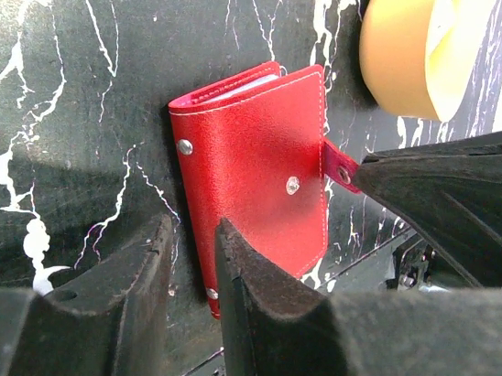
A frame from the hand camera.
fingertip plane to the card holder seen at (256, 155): 0.029 m.
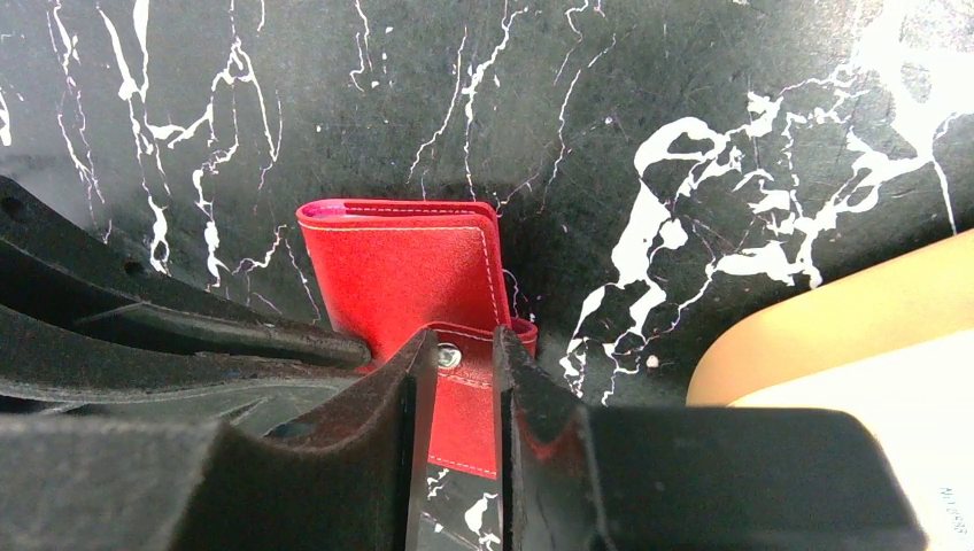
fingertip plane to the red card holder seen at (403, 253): 0.023 m.
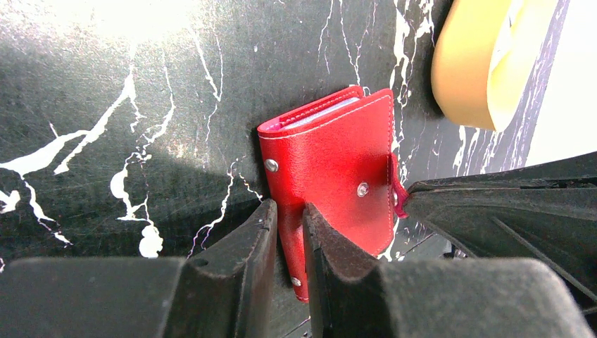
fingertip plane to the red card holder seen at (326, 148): 0.017 m.
